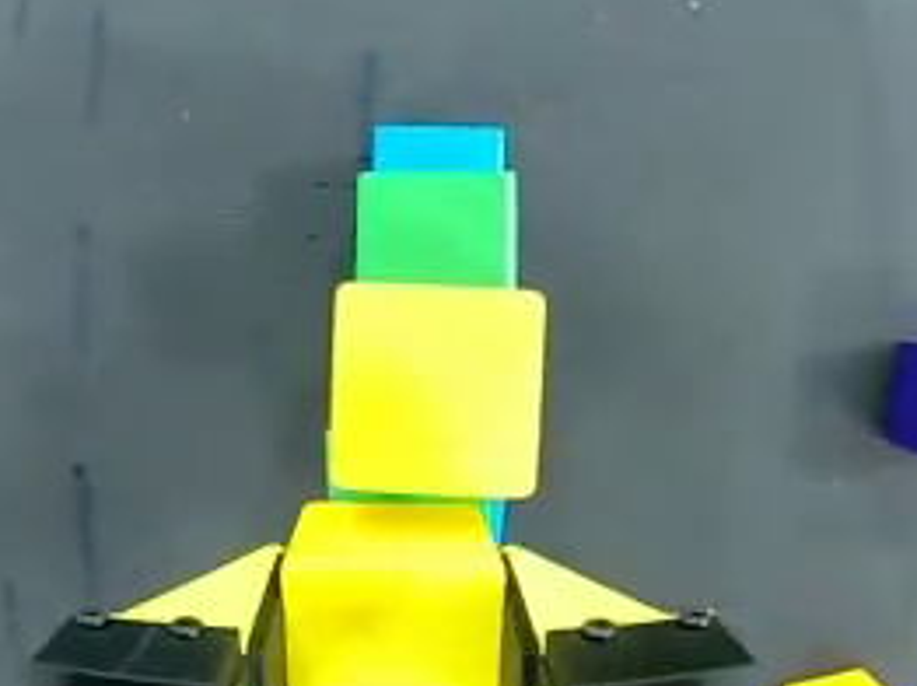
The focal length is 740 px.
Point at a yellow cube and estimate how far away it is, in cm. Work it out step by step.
Position in the image: (439, 365)
Endpoints: (432, 496), (441, 289)
Size in pixels = √((441 - 432)² + (496 - 289)²) = 207 px
True size ≈ 3.0 cm
Depth = focal length · true size / size in pixels = 740 · 3.0 / 207 = 10.7 cm
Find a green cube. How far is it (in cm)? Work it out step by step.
Position in the image: (432, 225)
Endpoints: (358, 229), (516, 229)
Size in pixels = 516 - 358 = 158 px
True size ≈ 2.9 cm
Depth = focal length · true size / size in pixels = 740 · 2.9 / 158 = 13.6 cm
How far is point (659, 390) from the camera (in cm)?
18.6
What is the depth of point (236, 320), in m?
0.20
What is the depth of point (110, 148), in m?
0.20
